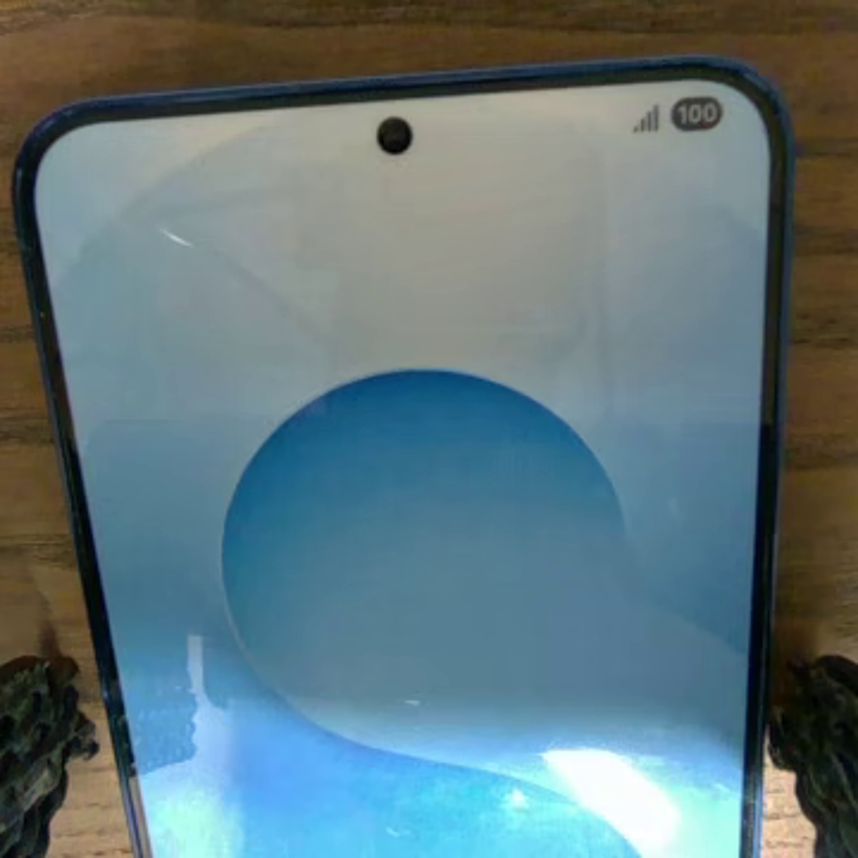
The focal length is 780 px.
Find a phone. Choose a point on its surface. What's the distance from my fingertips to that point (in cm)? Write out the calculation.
Where the fingertips would meet: at (412, 703), depth ≈ 9.5 cm
Phone: at (406, 289), depth ≈ 7.7 cm
Ahead = object depth - fingertip depth = 7.7 - 9.5 = -1.8 cm
Right of the fingertips ≈ 0.0 cm
Down from the fingertips ≈ -4.8 cm
Distance = √(ahead² + right² + down²) = √((-1.8)² + 0.0² + (-4.8)²) = 5.1 cm
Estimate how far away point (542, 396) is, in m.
0.080
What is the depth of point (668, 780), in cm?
9.2
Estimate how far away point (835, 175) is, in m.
0.082
